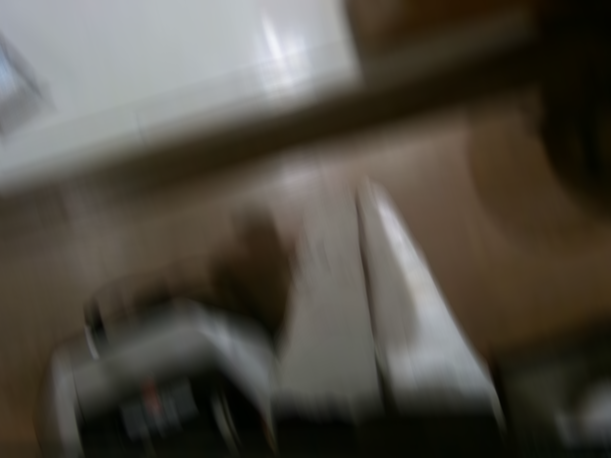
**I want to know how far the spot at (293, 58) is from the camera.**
321 mm

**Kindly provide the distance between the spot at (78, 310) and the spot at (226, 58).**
835 mm

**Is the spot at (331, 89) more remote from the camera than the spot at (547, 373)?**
nope

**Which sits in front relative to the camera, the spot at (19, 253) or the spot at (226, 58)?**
the spot at (226, 58)

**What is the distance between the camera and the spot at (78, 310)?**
941 mm

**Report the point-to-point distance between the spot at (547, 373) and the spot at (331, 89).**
871 mm

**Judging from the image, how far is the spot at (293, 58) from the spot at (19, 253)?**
880 mm

